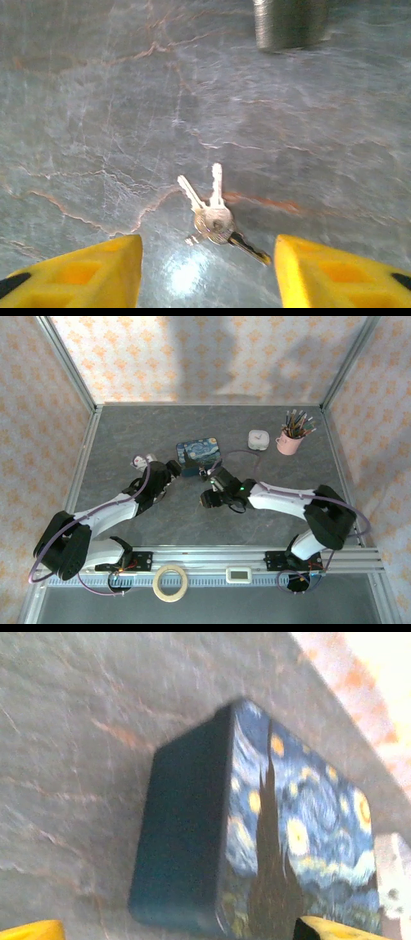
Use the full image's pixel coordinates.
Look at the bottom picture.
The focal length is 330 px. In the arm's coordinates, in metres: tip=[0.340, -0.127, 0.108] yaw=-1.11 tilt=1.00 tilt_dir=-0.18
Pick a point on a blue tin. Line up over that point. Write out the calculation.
Blue tin: pixel (245, 830)
Going straight down, the gripper lands at: (47, 926)
Error right in the picture: about 0.061 m
Error up in the picture: about 0.044 m
Picture right, in the arm's axes = (cos(yaw), sin(yaw)) = (cos(-1.11), sin(-1.11)) = (0.445, -0.896)
Picture up, in the arm's axes = (-sin(yaw), cos(yaw)) = (0.896, 0.445)
Move = error right * picture right + error up * picture up = 0.061 * (0.445, -0.896) + 0.044 * (0.896, 0.445) = (0.067, -0.035) m
Target = tip + move = (0.340, -0.127) + (0.067, -0.035) = (0.407, -0.162) m
Length of the move = sqrt(0.067^2 + (-0.035)^2) = 0.076 m
Lined up before the move (within 0.02 m)? 0.076 >= 0.02, so no
